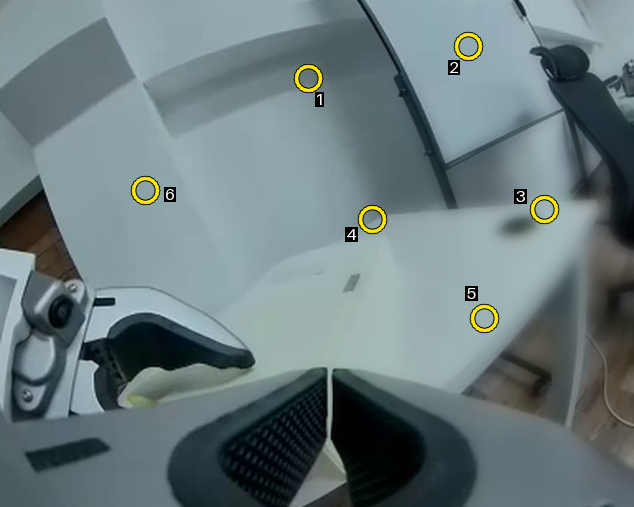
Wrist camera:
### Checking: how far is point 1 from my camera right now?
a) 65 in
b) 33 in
b)

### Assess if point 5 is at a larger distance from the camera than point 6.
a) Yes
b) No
b)

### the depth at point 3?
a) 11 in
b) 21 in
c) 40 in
a)

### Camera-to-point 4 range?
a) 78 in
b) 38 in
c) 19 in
b)

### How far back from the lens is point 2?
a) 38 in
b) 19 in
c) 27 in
c)

